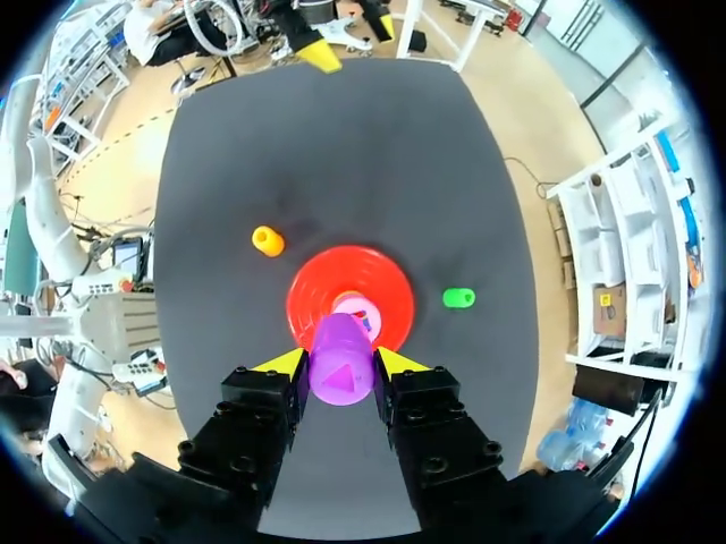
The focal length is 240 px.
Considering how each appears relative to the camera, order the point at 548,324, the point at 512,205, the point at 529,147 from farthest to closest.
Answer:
the point at 529,147
the point at 548,324
the point at 512,205

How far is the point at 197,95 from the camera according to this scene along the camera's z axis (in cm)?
38.0

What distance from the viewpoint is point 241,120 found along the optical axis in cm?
36.9

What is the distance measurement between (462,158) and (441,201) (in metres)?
0.107

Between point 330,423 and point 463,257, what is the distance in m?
0.329

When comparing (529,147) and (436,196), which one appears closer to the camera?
(436,196)

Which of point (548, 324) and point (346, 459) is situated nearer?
point (346, 459)

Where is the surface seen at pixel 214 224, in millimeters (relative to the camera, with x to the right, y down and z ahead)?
(-217, -65, 341)

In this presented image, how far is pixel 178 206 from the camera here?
0.344 m

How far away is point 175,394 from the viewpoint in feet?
0.987

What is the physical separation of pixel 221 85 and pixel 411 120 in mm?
441

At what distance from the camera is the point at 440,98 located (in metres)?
0.386

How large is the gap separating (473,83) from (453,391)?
2.076 meters

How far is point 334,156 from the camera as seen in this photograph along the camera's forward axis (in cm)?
36.1

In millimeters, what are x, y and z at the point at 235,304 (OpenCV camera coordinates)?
(-170, 59, 327)

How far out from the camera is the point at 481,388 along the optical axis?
320mm

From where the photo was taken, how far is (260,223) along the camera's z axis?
0.343m

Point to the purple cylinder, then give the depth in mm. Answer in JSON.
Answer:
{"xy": [342, 362], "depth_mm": 92}
